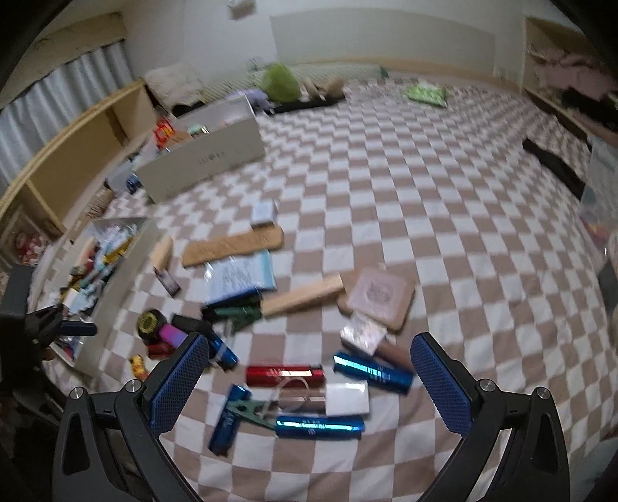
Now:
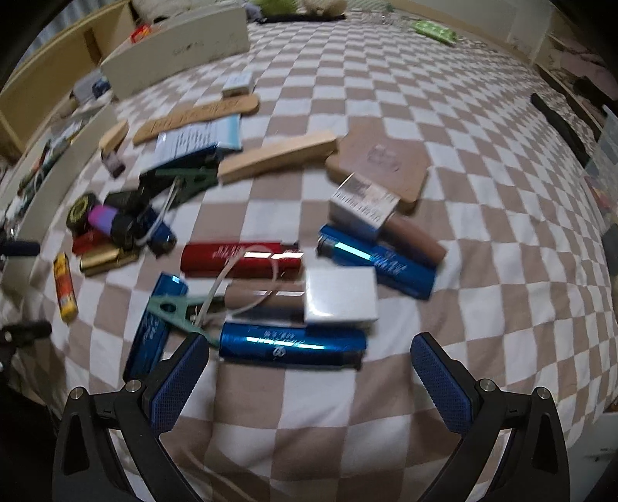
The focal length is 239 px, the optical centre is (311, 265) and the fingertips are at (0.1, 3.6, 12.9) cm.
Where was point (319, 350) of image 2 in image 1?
[335, 429]
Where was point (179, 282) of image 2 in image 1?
[245, 390]
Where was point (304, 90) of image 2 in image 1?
[317, 217]
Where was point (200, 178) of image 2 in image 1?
[249, 316]
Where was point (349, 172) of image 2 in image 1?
[353, 311]
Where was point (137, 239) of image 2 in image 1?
[209, 359]
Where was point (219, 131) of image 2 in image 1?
[256, 270]
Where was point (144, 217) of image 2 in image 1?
[211, 343]
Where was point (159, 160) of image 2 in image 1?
[213, 296]
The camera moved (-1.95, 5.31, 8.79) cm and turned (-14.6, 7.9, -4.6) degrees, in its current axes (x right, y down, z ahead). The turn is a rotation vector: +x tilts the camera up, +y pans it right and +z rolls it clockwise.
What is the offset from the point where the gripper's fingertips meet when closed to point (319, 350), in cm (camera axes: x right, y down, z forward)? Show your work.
Same point in image 1: (335, 429)
Lens distortion: too large to triangulate
Estimated depth: about 11.8 cm
Right of the camera: about 0.4 cm
Down from the camera: about 4.4 cm
Offset = (right, down, depth) - fingertips = (0.4, 4.4, 11.8) - (0.1, 3.6, 12.9) = (0.3, 0.8, -1.1) cm
Between the fingers? yes
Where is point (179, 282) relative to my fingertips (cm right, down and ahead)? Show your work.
Same point in image 1: (245, 390)
Lens distortion: too large to triangulate
Estimated depth: about 13.7 cm
Right of the camera: about -8.5 cm
Down from the camera: about 1.0 cm
Offset = (right, down, depth) - fingertips = (-8.5, 1.0, 13.7) - (0.1, 3.6, 12.9) = (-8.6, -2.6, 0.8) cm
Between the fingers? no
